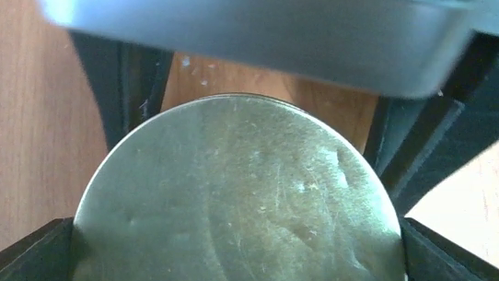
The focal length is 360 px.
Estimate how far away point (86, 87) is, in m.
0.16
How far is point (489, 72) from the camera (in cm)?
8.2
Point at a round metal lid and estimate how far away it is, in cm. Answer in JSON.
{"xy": [232, 216], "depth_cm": 8.8}
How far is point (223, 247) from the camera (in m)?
0.09
